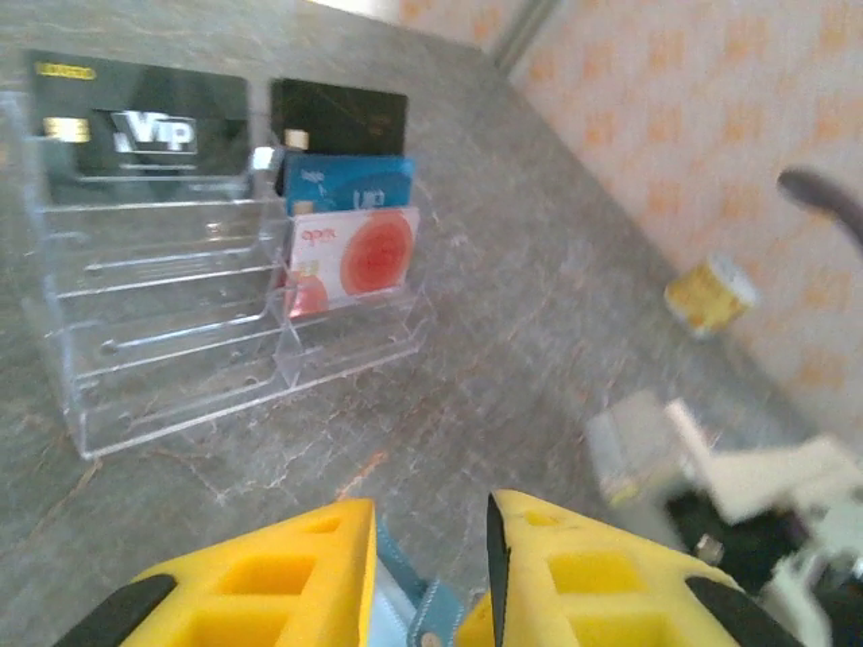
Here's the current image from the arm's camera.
Would the black card at (x=139, y=134) have to move leftward in the picture to reach its centre?
Answer: no
If x runs from the photo's left edge rightward, is the black card at (x=139, y=134)'s x minus the blue VIP card at (x=325, y=182)'s x negative?
Answer: yes
If the gripper moved a little to the left in this view, would it get closer to the blue VIP card at (x=325, y=182)?
Answer: yes
